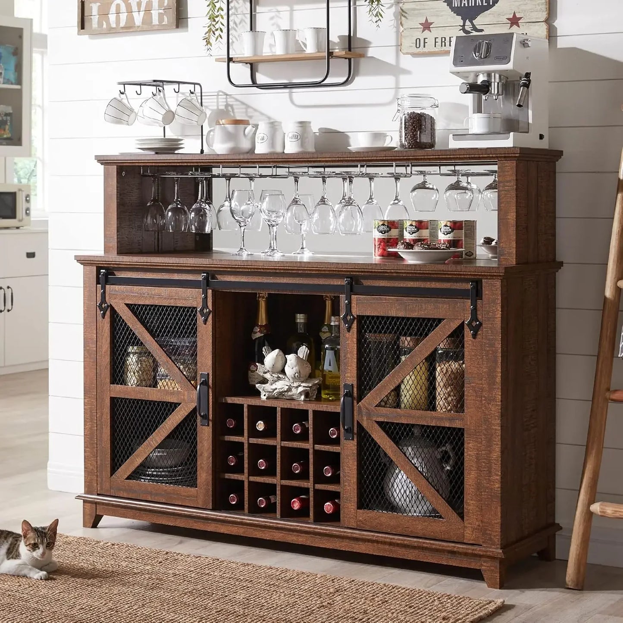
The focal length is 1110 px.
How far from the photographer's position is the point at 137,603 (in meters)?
3.30

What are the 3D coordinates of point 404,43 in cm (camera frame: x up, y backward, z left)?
(97, -400, -34)

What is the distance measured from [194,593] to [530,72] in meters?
1.97

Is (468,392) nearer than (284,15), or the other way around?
(468,392)

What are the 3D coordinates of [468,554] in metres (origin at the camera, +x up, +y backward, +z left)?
(-0.78, -3.54, -0.50)

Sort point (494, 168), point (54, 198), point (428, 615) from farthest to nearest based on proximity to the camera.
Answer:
point (54, 198)
point (494, 168)
point (428, 615)

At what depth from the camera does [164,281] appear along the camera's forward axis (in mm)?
3988

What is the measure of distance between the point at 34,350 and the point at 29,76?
1.99 m

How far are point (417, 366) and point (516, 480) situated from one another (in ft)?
1.62

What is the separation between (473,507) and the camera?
3.52 metres

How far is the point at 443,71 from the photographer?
396cm

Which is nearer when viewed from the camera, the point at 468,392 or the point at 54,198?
the point at 468,392

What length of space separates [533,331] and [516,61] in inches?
34.6

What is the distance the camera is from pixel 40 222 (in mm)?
8688

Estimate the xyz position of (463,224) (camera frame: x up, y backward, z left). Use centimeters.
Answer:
(29, -368, -50)

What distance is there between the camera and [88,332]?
4180mm

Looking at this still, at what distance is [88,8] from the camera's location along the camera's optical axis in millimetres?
4605

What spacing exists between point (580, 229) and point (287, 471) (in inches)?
51.8

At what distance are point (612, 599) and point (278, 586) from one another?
3.41 feet

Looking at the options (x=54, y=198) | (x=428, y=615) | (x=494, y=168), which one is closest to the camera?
(x=428, y=615)

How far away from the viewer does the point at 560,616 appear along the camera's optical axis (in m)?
3.27

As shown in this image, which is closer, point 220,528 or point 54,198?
point 220,528

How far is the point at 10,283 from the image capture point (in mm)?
7895
